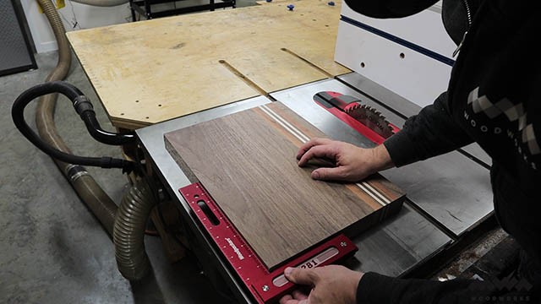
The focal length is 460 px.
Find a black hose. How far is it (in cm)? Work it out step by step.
Position in the image: (82, 111)
Edges: (19, 95), (133, 165)
Span in pixels = √((133 − 19)² + (165 − 95)²) = 134 px
True span ≈ 40.6 cm
Distance from the camera = focal length × true span / span in pixels = 460 × 40.6 / 134 = 139.4 cm
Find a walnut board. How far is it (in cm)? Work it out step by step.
Position in the image: (275, 182)
Edges: (166, 133), (368, 226)
Span in pixels = √((368 − 166)² + (226 − 133)²) = 222 px
True span ≈ 48.7 cm
Distance from the camera = focal length × true span / span in pixels = 460 × 48.7 / 222 = 100.9 cm
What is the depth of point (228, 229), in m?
0.940
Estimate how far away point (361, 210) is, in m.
0.964
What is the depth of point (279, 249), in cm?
88.2
